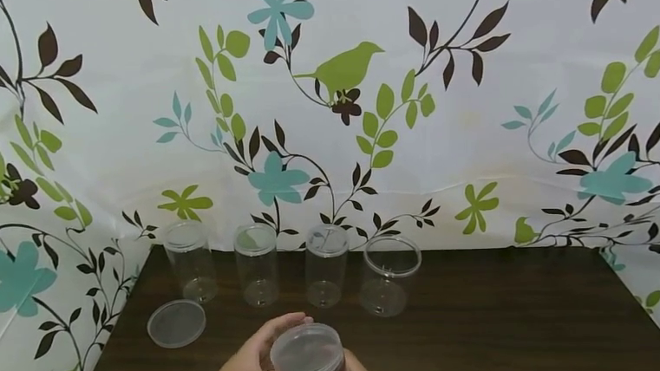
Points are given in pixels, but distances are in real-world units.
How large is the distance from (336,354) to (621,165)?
567mm

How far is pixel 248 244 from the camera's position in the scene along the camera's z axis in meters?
0.795

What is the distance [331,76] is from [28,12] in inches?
13.64

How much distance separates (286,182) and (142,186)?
24.1 centimetres

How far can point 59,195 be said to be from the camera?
18.73 inches

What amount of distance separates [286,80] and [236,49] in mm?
76

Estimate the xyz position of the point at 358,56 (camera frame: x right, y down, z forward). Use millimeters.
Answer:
(35, -181, 513)

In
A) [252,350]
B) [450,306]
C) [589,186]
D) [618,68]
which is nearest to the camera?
[252,350]

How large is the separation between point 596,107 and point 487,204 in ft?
0.840

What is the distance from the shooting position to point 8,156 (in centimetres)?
40.5

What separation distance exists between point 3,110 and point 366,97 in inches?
16.88

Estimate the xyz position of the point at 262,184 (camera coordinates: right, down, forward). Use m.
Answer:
(-0.117, -0.002, 0.680)

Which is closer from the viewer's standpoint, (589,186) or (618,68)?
(618,68)

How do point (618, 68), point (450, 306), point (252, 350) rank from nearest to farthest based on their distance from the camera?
point (252, 350), point (618, 68), point (450, 306)

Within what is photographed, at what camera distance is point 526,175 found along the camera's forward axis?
2.335ft

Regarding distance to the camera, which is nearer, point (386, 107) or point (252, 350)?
point (252, 350)

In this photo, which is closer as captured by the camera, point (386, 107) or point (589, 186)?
point (386, 107)

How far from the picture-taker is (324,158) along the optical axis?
25.13 inches

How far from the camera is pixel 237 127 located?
0.597 meters

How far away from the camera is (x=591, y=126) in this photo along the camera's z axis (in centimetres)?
62.1

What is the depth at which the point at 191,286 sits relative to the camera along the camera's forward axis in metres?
0.756

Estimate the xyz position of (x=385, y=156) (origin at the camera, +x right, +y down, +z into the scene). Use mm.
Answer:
(86, -49, 626)

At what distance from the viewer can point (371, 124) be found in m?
0.587
